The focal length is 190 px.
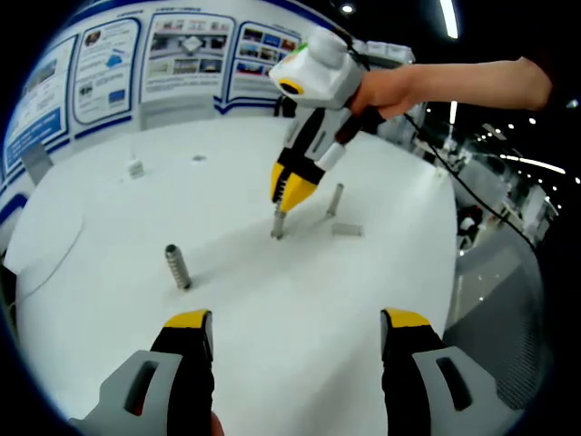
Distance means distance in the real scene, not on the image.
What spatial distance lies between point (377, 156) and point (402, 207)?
0.498 meters

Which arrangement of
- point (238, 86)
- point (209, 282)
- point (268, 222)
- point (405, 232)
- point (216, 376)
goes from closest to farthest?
point (216, 376), point (209, 282), point (268, 222), point (405, 232), point (238, 86)

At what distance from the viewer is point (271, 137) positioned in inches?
27.45

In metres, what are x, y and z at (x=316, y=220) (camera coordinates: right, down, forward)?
(0.037, -0.003, 0.314)

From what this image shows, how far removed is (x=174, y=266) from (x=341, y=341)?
0.573 feet

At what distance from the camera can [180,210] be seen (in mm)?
267

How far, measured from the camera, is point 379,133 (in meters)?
2.071

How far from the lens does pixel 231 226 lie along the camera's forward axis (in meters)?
0.263

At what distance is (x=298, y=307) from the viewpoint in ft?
0.612

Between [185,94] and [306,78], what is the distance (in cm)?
211.1

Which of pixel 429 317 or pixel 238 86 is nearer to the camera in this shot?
pixel 429 317

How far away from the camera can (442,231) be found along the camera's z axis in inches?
15.18

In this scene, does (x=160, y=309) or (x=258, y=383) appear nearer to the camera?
(x=258, y=383)

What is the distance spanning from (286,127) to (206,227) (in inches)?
33.69

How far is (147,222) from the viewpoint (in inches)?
9.04

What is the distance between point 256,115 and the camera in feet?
7.414

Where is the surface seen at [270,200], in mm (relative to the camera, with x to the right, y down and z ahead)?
(-42, -39, 336)
